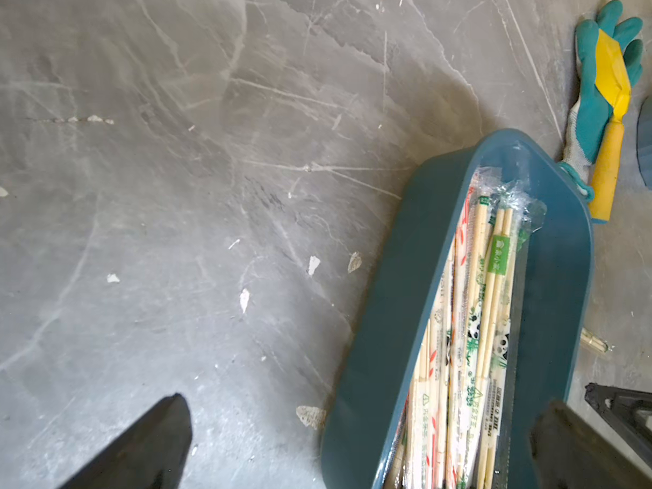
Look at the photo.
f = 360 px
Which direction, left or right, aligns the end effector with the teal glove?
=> Right.
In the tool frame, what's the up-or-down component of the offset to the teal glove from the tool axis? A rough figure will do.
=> Up 1 cm.
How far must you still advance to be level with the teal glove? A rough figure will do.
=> 32 cm.
